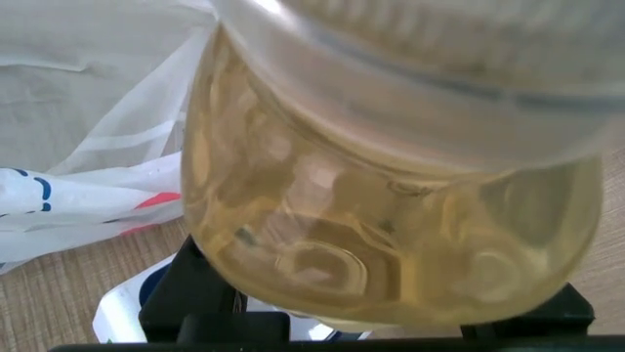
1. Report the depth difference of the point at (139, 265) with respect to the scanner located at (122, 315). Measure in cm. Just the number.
6.1
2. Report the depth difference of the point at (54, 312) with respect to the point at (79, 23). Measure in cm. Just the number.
-8.7
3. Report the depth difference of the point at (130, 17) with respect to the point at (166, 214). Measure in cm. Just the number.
9.6
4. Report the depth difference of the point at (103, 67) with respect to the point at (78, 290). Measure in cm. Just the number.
8.3
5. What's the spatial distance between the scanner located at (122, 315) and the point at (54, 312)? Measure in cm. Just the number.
6.4
